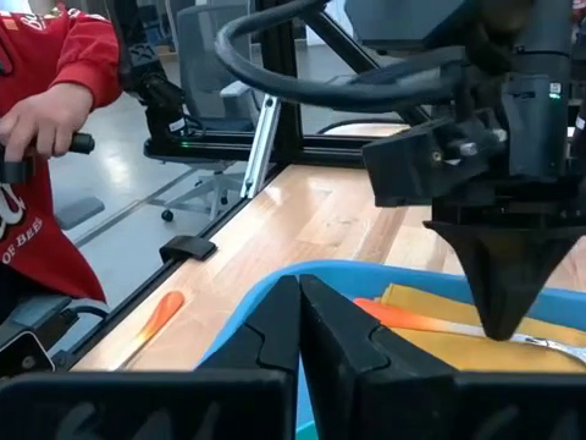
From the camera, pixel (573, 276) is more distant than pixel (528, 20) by 119 mm.
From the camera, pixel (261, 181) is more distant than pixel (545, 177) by 316 mm.
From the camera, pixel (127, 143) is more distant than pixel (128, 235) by 1432 mm.
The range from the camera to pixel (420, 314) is 283 mm.
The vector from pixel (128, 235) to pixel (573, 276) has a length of 2051 mm.
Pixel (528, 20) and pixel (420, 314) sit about 183 mm from each other.
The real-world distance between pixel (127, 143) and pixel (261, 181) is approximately 3378 mm.
